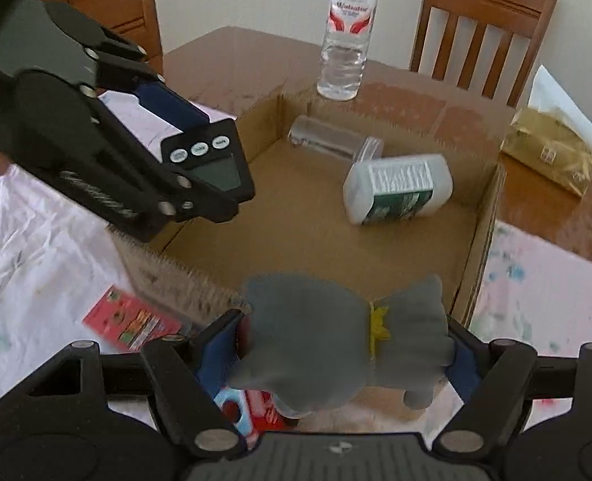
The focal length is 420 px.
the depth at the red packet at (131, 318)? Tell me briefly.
About 30.9 centimetres.
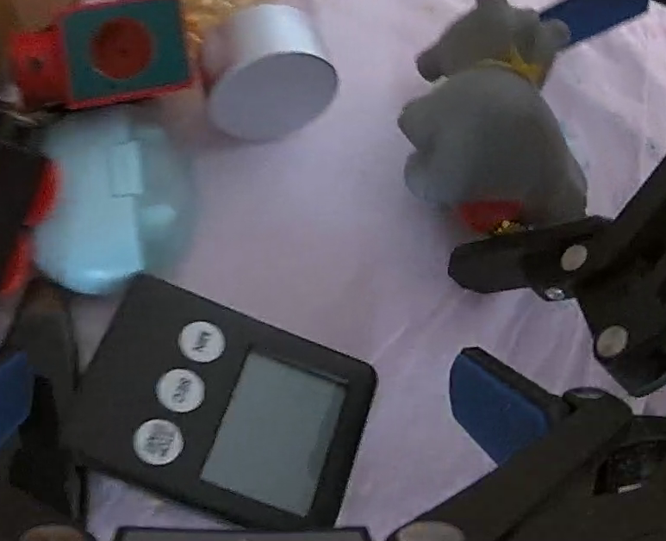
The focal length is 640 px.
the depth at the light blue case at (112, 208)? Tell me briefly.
About 16.0 centimetres.
